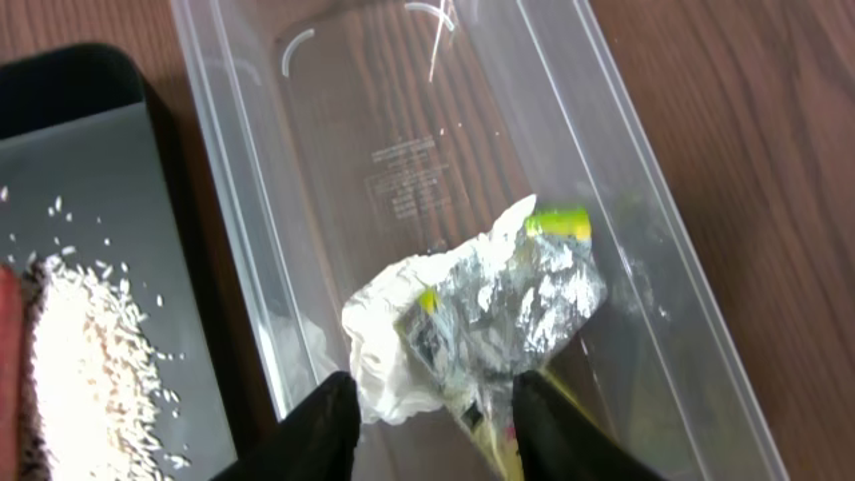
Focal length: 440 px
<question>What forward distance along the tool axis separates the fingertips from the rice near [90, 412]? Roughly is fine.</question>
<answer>8 cm</answer>
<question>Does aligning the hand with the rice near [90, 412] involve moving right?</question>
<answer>No</answer>
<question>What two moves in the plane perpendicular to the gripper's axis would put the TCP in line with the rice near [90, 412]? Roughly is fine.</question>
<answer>Left 16 cm, down 9 cm</answer>
